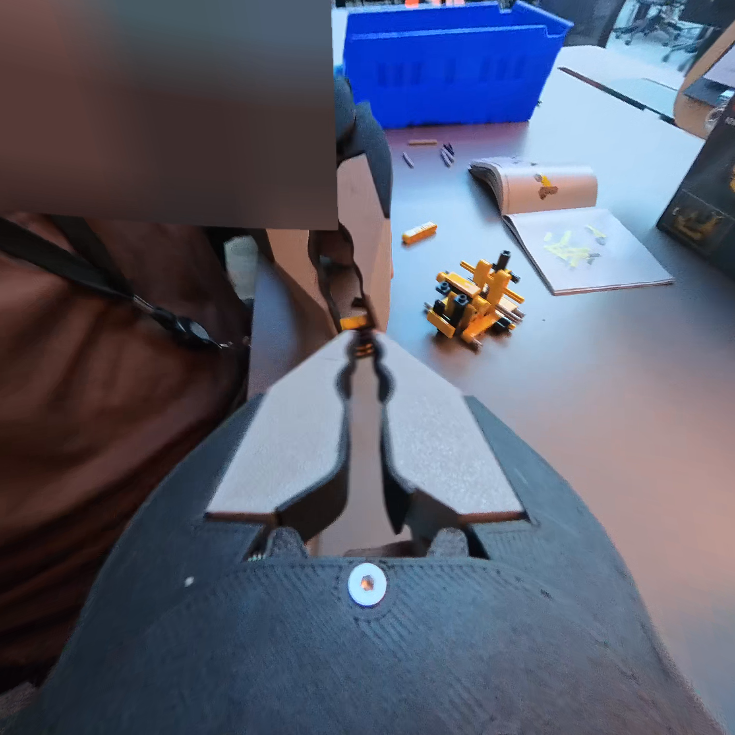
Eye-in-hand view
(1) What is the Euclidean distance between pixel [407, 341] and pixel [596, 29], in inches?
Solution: approximately 65.4 inches
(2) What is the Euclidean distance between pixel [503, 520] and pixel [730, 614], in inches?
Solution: approximately 6.6 inches
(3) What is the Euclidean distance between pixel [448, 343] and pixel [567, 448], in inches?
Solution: approximately 3.9 inches
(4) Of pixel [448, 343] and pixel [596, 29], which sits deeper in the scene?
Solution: pixel [596, 29]
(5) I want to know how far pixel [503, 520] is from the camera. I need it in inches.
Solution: approximately 2.5 inches
